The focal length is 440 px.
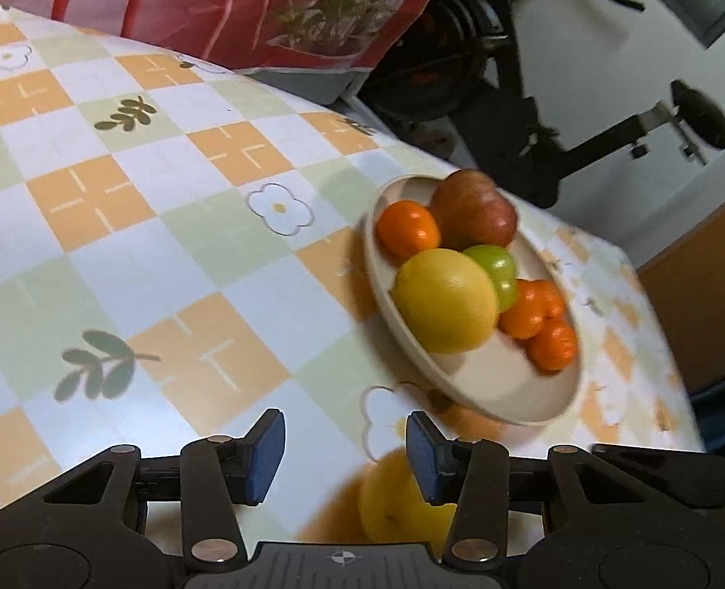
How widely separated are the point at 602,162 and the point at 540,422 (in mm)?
1319

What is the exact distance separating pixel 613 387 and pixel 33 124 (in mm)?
503

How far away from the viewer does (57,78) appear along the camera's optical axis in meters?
0.222

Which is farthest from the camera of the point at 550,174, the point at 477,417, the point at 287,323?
the point at 550,174

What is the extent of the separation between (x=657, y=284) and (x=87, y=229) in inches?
38.14

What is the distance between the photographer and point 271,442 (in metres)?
0.129

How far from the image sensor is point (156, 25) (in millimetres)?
580

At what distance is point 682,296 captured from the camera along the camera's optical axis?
753 mm

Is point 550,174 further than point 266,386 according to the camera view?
Yes

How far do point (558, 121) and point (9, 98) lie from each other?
1.448 meters

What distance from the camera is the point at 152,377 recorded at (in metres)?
0.169

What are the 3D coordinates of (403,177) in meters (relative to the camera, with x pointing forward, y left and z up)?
(0.302, -0.029, 0.082)

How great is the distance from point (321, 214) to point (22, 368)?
0.196 m

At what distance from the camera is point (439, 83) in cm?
118.4

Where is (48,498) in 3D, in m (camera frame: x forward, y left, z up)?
(0.062, 0.060, -0.039)

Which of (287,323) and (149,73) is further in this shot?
(149,73)

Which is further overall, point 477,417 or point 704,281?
point 704,281

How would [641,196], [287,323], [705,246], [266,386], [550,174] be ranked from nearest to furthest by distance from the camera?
[266,386]
[287,323]
[705,246]
[550,174]
[641,196]

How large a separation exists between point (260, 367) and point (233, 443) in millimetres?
90

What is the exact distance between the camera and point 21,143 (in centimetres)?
18.5

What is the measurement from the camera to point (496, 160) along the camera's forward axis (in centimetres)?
120.6

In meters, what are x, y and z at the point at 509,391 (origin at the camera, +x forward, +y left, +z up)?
(0.275, -0.097, -0.063)

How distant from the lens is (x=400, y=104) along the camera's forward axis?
1.286 m
